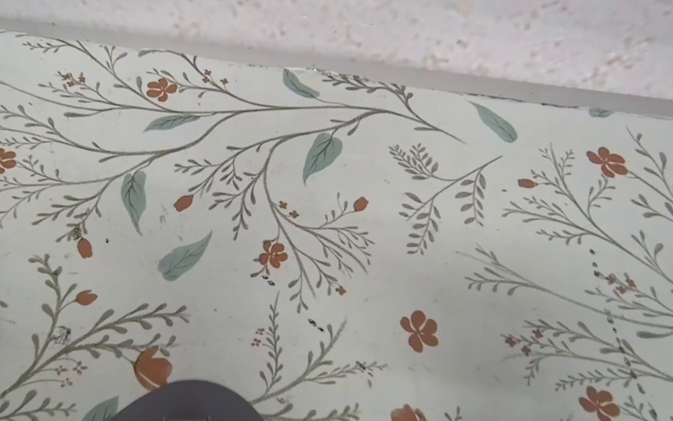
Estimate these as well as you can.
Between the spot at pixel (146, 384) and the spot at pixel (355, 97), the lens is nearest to the spot at pixel (146, 384).
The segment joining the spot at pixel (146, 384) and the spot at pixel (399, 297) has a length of 11.8 centimeters.
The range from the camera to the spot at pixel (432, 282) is 23.8 centimeters.
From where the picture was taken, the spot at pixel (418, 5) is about 31.5 centimeters away.
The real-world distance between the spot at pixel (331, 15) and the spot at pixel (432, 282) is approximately 16.5 centimeters.
